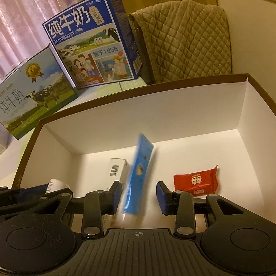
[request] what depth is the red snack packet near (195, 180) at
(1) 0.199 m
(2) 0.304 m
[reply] 1
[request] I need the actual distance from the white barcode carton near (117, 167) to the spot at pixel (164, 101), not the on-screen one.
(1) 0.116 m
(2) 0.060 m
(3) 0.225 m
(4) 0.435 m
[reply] 1
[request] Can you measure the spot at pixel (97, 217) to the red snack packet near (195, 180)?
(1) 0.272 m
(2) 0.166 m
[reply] 2
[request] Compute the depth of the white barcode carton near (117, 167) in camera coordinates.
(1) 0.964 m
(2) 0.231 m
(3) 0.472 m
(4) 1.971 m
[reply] 2
